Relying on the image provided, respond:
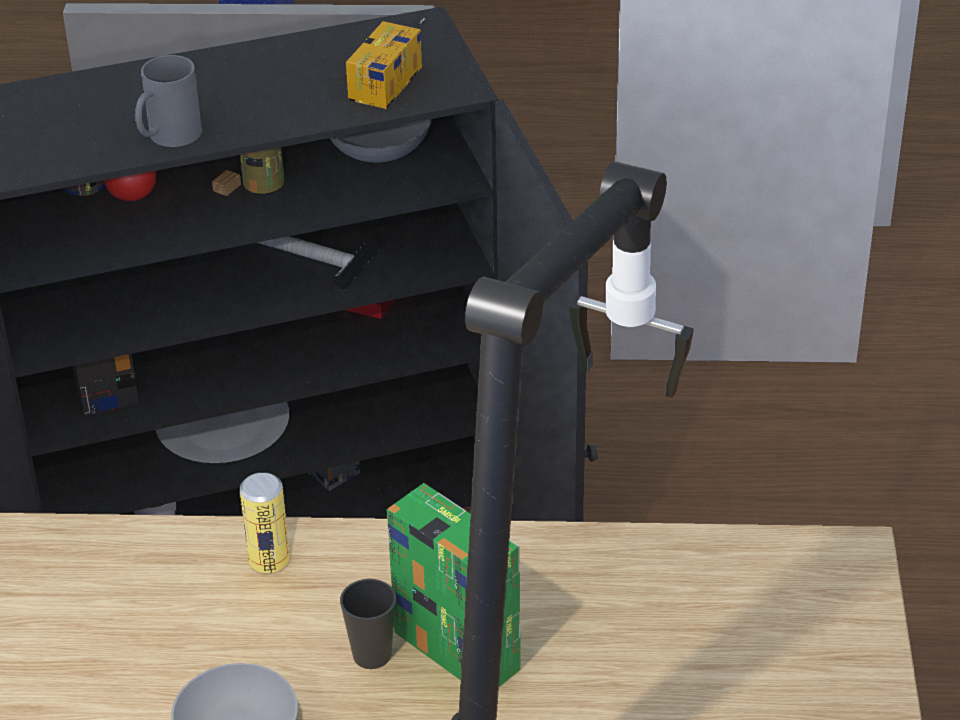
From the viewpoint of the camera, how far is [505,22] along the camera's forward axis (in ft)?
16.774

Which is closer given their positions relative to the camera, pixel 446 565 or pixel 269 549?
pixel 446 565

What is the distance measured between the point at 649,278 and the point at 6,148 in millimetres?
1263

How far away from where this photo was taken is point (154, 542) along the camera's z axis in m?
2.783

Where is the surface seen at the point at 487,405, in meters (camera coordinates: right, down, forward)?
(0.007, 0.044, 2.048)

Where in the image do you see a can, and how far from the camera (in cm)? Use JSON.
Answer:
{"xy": [265, 523], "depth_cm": 267.4}

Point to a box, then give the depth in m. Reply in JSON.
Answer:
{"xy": [441, 579], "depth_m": 2.505}

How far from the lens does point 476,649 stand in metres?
2.199

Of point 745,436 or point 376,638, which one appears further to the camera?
point 745,436

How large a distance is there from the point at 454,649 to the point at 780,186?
156.4 centimetres

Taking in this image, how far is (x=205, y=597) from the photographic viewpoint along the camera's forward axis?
2.706 metres

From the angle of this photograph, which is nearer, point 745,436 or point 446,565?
point 446,565

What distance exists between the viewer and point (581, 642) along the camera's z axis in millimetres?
2636

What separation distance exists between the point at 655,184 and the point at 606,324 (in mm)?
1967

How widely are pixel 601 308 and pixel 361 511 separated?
1.469 meters

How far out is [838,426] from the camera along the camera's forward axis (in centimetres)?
398.2

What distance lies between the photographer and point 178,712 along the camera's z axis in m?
2.520

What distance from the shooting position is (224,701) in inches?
100.88

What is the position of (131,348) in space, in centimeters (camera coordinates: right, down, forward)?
(-55.2, -1.8, 338.6)
